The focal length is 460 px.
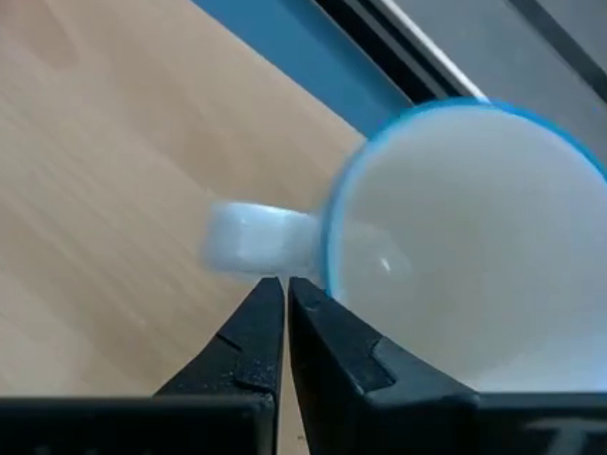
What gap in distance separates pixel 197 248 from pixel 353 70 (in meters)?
0.15

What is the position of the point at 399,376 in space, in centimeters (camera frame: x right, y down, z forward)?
(1.3, 2.1, 6.6)

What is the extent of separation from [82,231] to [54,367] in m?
0.06

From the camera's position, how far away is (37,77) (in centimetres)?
20.3

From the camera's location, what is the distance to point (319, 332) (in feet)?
0.26

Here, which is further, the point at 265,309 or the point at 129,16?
the point at 129,16

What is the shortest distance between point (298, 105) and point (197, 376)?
0.18 m

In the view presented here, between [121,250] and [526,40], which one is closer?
[121,250]

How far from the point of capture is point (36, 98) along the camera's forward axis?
20.1cm

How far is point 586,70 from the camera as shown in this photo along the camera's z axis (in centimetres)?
133.9

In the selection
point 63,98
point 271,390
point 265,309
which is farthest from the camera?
point 63,98

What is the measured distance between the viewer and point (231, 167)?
0.21 meters

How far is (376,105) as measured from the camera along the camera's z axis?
0.28 metres

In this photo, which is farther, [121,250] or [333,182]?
[333,182]

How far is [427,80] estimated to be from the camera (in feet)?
0.92

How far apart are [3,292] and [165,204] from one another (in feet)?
0.26

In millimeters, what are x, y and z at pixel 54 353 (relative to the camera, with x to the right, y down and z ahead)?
(-105, 53, 183)

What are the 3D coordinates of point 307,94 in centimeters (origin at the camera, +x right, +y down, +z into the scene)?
(0.1, -6.6, 23.0)

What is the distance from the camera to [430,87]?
0.918 feet

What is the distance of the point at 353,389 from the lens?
6.5 centimetres

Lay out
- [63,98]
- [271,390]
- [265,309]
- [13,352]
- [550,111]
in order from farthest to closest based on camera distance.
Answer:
[550,111] > [63,98] > [13,352] > [265,309] > [271,390]

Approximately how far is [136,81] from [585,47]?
4.872 ft

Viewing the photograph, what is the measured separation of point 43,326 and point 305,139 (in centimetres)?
14.5
